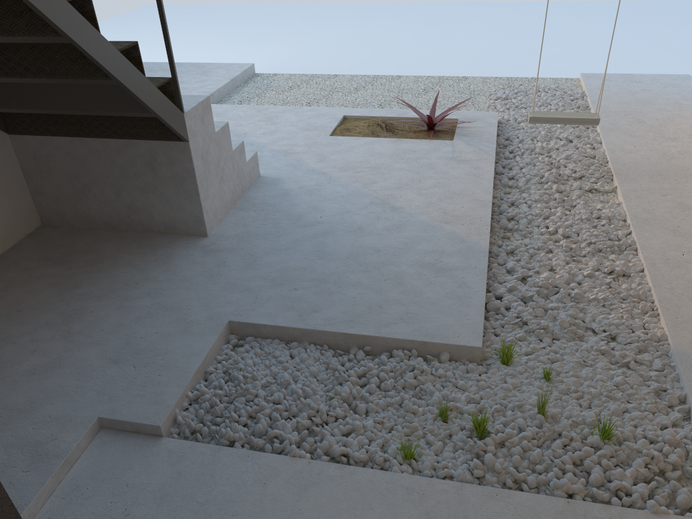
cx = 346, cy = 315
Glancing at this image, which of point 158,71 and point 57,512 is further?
point 158,71

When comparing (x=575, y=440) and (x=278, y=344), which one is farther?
(x=278, y=344)

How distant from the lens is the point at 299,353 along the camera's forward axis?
2769 millimetres

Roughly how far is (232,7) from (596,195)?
14.3 m

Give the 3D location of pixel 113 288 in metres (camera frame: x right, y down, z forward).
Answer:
(-1.22, -0.14, 3.14)

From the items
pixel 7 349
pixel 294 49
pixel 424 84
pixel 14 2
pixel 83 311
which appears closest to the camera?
pixel 14 2

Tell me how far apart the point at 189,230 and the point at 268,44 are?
30.6ft

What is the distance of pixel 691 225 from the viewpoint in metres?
3.57

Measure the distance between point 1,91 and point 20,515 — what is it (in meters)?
2.17

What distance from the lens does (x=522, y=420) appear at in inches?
91.0

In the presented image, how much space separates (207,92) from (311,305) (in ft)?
13.6

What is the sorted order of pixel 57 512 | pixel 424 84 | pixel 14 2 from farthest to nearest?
pixel 424 84 > pixel 14 2 > pixel 57 512

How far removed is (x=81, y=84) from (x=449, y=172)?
94.9 inches

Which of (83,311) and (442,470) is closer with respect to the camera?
(442,470)

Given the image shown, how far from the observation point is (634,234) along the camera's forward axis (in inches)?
138

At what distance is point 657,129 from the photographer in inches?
193

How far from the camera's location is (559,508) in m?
2.01

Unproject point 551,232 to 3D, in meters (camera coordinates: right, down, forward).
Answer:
(1.25, -0.51, 3.64)

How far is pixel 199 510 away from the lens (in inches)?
81.2

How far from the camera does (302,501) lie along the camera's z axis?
2.08 meters

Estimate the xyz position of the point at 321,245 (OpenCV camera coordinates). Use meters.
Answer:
(-0.14, -0.40, 3.43)

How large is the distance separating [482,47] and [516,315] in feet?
30.2

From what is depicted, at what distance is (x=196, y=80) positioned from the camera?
6.60 m
